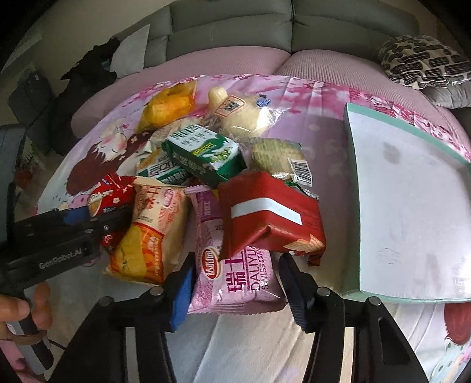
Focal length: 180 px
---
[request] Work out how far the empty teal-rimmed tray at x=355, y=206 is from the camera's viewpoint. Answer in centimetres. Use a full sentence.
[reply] The distance from the camera to the empty teal-rimmed tray at x=355, y=206 is 11.7 centimetres.
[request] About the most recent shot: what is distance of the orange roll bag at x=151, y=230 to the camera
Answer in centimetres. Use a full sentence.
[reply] Measured from the camera, the orange roll bag at x=151, y=230 is 11.5 centimetres away.
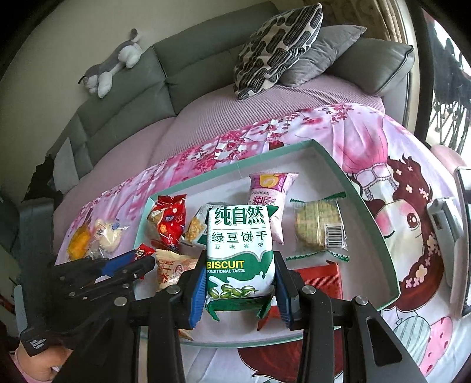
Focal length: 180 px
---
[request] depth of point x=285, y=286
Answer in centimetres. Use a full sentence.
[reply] Point x=285, y=286 is at a depth of 8.0 centimetres.
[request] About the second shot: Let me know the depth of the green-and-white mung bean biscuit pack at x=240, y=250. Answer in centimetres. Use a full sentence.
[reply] From where the picture was taken, the green-and-white mung bean biscuit pack at x=240, y=250 is about 10.2 centimetres away.
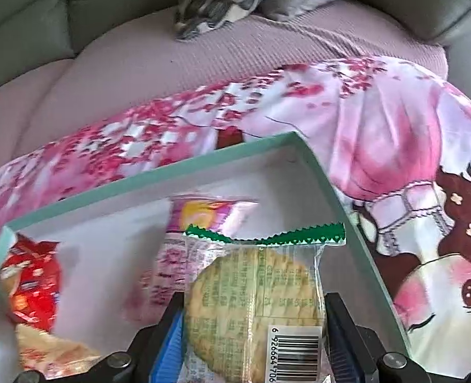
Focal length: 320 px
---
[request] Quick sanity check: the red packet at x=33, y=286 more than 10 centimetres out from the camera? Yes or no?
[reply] yes
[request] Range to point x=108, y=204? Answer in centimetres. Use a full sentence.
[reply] The picture puts point x=108, y=204 at a depth of 26.3 centimetres.
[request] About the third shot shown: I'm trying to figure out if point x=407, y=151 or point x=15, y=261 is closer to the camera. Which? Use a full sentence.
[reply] Weighing point x=407, y=151 against point x=15, y=261 for camera distance, the nearer is point x=15, y=261.
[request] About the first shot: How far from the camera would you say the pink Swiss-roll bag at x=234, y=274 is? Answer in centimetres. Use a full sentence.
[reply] The pink Swiss-roll bag at x=234, y=274 sits 9.3 centimetres from the camera.
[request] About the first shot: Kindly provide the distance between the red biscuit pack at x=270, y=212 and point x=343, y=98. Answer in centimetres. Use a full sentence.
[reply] The distance of the red biscuit pack at x=270, y=212 from point x=343, y=98 is about 29.6 centimetres.
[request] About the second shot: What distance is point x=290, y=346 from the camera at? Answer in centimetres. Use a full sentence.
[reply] From where the picture was taken, point x=290, y=346 is about 12.3 centimetres away.
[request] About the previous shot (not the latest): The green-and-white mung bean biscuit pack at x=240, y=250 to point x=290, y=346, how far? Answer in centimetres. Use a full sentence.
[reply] The distance from the green-and-white mung bean biscuit pack at x=240, y=250 to point x=290, y=346 is 11.1 centimetres.
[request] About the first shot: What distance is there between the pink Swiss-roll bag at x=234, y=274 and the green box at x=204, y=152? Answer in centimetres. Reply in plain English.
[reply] Straight-line distance, the pink Swiss-roll bag at x=234, y=274 to the green box at x=204, y=152: 9.6 centimetres.
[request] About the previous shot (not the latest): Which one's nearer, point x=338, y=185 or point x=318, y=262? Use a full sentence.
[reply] Of point x=338, y=185 and point x=318, y=262, the camera is closer to point x=318, y=262.
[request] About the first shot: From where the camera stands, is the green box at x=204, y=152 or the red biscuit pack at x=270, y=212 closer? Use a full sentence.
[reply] Checking the green box at x=204, y=152 against the red biscuit pack at x=270, y=212, the one with less depth is the red biscuit pack.
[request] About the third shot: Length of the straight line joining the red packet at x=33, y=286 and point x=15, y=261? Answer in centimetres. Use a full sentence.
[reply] The distance separating the red packet at x=33, y=286 and point x=15, y=261 is roughly 2.5 centimetres.
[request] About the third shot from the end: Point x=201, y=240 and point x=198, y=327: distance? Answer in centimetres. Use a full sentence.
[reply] A straight line from point x=201, y=240 to point x=198, y=327 would be 6.5 centimetres long.
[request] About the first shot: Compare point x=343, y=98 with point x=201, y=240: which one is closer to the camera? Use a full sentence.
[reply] Looking at point x=343, y=98 and point x=201, y=240, the camera sits closer to point x=201, y=240.
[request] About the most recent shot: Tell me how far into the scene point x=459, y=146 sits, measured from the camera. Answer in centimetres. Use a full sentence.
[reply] Point x=459, y=146 lies at roughly 23.9 centimetres from the camera.
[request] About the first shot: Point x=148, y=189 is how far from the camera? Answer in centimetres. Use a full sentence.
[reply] The depth of point x=148, y=189 is 13.6 centimetres.
